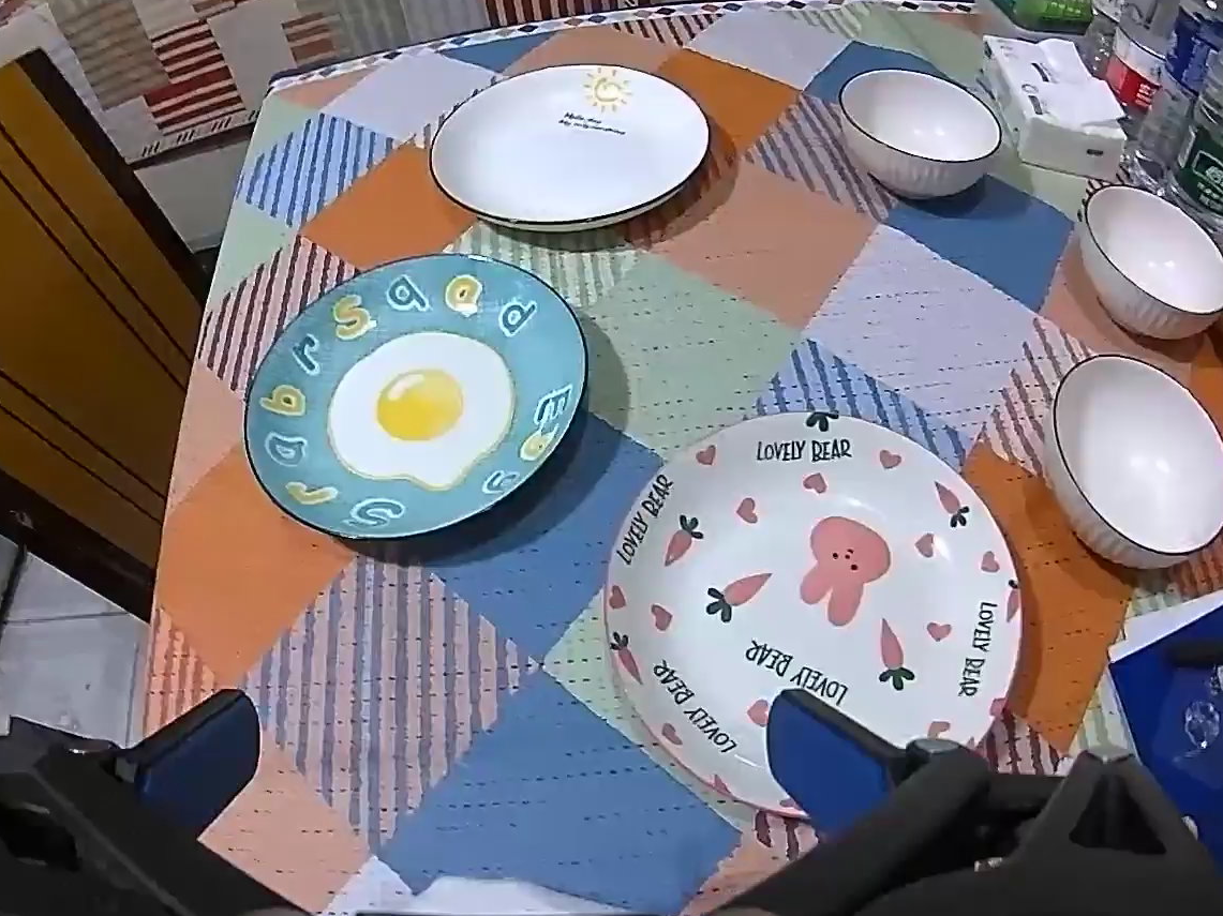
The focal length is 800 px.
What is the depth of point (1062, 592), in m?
0.339
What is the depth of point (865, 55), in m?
0.582
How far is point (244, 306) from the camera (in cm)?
54.2
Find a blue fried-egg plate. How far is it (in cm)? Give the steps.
Position in the image: (419, 392)
Endpoints: (256, 475), (573, 316)
Size in the image = √((573 - 256)² + (475 - 316)²) = 355 px
True size ≈ 19.8 cm
Depth = focal length · true size / size in the image = 800 · 19.8 / 355 = 44.6 cm
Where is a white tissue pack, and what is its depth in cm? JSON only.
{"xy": [1057, 113], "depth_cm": 44.4}
